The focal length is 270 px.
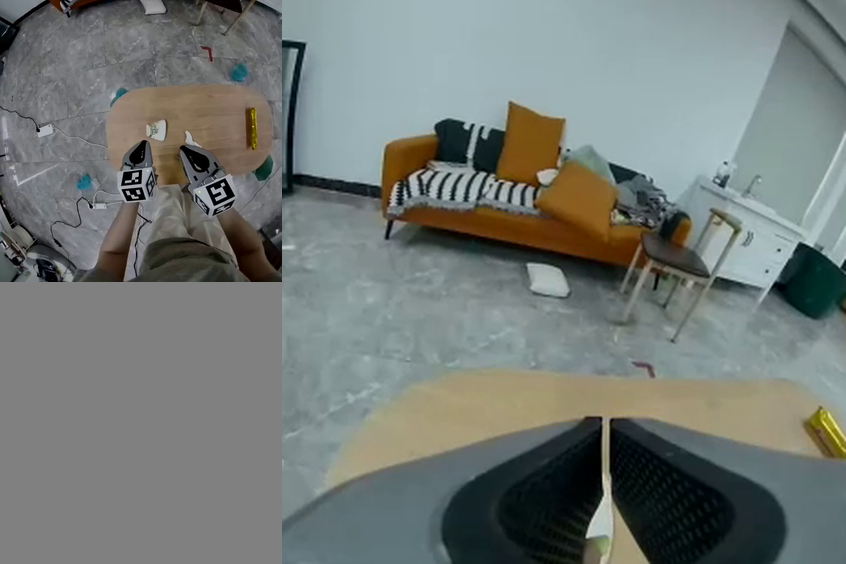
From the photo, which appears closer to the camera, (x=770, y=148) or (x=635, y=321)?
(x=635, y=321)

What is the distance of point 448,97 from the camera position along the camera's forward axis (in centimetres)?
156.7

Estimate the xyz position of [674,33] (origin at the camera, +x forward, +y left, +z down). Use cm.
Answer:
(142.6, -70.7, -176.1)

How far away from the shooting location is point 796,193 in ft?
7.482

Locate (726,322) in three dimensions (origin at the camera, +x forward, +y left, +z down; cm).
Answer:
(168.4, -112.0, 29.0)

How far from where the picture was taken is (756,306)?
209.2 centimetres

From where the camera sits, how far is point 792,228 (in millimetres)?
1795

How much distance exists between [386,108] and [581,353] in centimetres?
197.7

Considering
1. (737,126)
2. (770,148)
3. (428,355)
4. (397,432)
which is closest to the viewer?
(397,432)

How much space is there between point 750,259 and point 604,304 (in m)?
1.412

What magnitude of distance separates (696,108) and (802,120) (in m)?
1.357

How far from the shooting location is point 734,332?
1599mm

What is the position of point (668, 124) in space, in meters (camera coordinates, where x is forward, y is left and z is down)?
(1.780, -0.750, -1.185)

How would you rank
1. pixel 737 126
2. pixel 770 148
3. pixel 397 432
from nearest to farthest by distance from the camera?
pixel 397 432 → pixel 737 126 → pixel 770 148

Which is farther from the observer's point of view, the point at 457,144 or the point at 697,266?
the point at 457,144

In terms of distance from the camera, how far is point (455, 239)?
1.667 metres

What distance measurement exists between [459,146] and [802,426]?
2104 millimetres

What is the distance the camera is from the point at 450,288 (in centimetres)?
126.6

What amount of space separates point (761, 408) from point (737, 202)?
5.465ft

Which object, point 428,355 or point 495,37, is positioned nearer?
point 428,355

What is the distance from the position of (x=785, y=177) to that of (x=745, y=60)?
1.277 metres

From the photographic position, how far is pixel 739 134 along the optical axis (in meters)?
1.827

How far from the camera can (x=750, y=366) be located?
130.6cm
